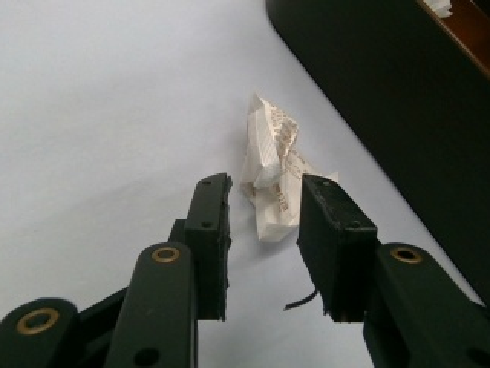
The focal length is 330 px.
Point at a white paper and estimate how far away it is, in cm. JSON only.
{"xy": [274, 166], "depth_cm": 10.1}
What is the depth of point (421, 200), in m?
0.139
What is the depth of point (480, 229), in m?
0.120
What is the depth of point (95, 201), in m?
0.131
